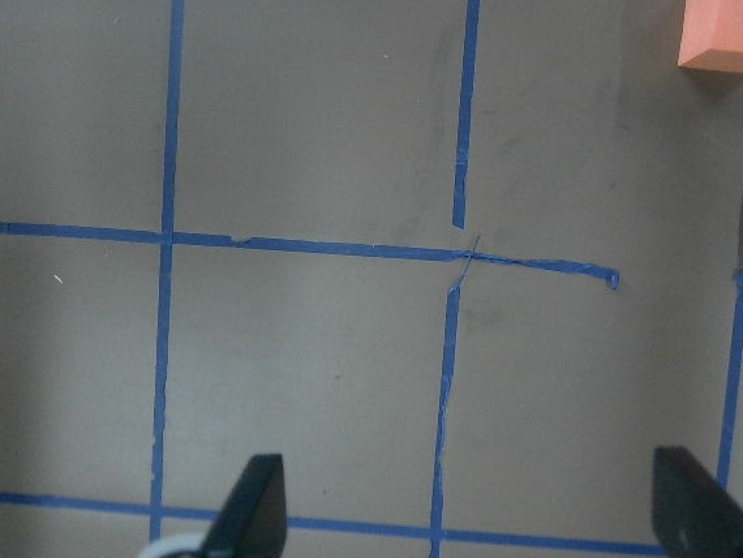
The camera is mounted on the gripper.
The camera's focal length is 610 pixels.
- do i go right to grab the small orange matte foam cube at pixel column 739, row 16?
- Yes.
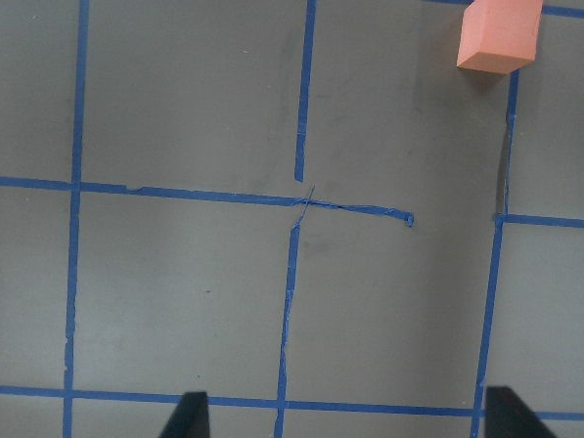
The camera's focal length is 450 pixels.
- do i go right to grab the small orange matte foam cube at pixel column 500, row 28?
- Yes.
